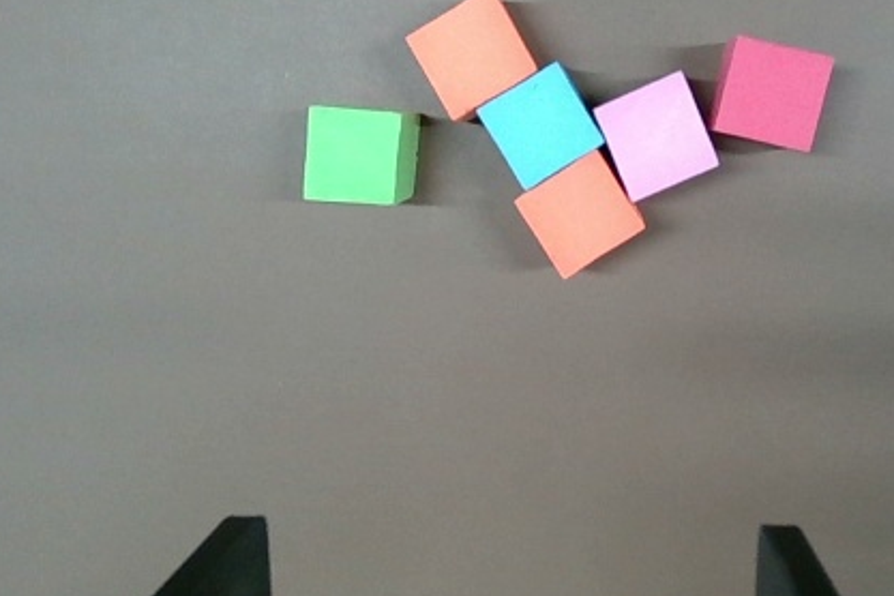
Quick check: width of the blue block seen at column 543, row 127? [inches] 2.3 in.
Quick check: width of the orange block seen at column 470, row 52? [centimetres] 6.1 cm.
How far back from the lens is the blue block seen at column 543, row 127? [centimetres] 51.9 cm.
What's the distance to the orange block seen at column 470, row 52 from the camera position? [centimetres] 51.5 cm.
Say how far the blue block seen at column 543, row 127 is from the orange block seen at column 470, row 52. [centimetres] 6.5 cm.
